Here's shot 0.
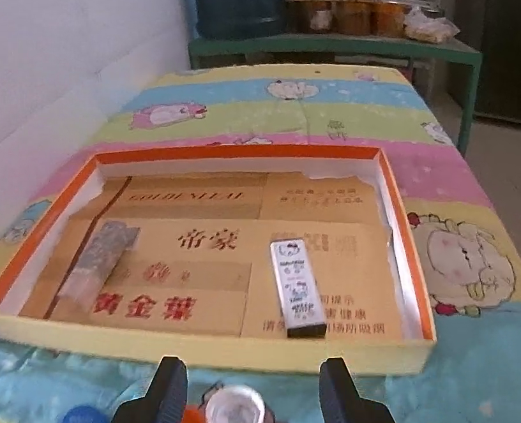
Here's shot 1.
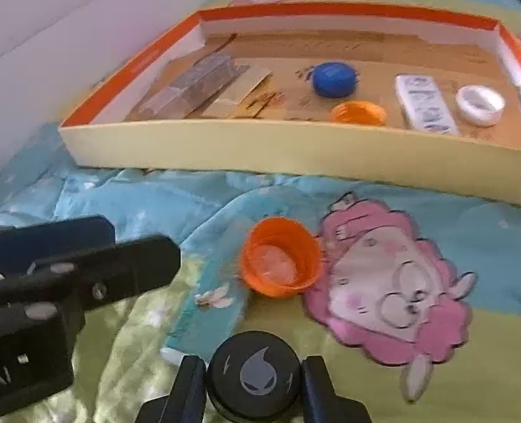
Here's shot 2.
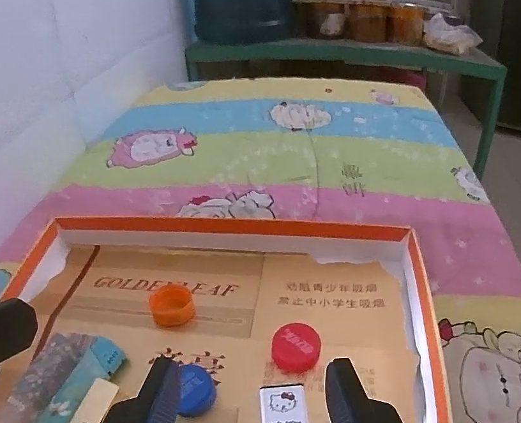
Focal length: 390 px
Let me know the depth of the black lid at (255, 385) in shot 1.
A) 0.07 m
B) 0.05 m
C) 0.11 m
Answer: C
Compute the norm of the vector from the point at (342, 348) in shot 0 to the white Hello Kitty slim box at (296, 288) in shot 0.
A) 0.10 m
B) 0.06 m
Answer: B
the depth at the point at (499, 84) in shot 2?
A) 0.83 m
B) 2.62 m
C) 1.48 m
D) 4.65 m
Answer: A
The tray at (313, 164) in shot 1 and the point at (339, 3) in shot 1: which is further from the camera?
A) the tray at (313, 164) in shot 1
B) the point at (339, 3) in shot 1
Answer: B
